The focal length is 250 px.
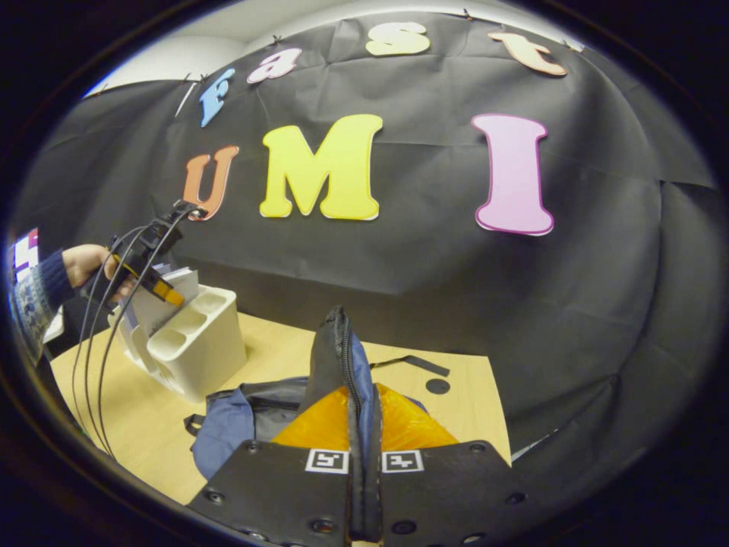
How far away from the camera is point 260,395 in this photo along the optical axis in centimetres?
36.9

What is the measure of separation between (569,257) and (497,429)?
1.367ft

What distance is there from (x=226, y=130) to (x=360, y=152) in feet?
1.908

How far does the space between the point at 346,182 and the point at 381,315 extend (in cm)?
36.7

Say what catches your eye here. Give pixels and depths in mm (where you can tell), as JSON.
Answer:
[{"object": "bookshelf", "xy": [206, 349], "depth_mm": 381}, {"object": "black strap", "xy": [411, 361], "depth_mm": 570}, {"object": "wooden table", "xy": [130, 418]}]

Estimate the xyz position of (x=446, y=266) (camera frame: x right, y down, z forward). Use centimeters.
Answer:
(17.1, -2.0, 50.0)

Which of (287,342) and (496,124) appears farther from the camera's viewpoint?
(287,342)

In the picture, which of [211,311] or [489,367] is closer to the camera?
[211,311]

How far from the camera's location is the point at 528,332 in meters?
0.477

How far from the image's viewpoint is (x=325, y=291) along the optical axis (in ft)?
2.032

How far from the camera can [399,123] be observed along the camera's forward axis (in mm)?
471

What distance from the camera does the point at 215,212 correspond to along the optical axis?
0.723m

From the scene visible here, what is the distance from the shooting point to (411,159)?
0.480 metres

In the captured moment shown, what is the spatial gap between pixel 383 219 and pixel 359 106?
1.144ft

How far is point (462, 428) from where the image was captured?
346 mm

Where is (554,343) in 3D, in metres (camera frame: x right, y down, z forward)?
(0.452, 0.173, 0.439)

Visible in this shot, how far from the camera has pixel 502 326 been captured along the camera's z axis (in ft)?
1.671

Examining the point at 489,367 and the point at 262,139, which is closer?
the point at 489,367
